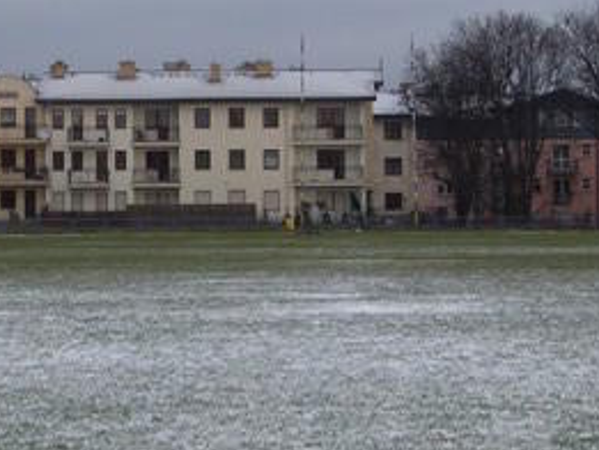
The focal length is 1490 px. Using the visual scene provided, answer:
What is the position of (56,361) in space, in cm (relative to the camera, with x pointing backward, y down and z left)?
(-1416, 132, 233)

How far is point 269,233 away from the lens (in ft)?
253

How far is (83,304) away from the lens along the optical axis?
864 inches

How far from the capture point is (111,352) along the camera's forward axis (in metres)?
14.9

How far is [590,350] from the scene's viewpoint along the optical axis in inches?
593

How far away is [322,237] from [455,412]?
2245 inches

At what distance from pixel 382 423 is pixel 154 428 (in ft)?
5.04

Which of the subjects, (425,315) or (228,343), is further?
(425,315)

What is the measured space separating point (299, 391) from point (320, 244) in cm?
4390

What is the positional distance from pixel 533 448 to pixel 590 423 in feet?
3.92

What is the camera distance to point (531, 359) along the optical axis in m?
14.2

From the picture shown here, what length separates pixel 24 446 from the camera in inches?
363

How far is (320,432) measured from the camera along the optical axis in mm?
9781

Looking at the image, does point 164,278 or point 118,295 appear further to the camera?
point 164,278

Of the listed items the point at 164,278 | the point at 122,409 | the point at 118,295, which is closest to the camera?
the point at 122,409

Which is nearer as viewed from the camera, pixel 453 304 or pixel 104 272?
pixel 453 304

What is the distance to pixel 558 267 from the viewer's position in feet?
113

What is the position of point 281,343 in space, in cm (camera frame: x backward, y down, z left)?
(-1592, 126, 20)

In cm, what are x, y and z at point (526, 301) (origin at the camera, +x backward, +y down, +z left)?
(-2224, 112, -331)

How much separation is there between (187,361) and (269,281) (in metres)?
14.4

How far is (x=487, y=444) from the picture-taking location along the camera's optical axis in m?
9.34

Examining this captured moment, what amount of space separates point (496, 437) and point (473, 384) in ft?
8.85

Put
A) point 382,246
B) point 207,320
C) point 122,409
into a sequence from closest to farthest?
point 122,409 → point 207,320 → point 382,246
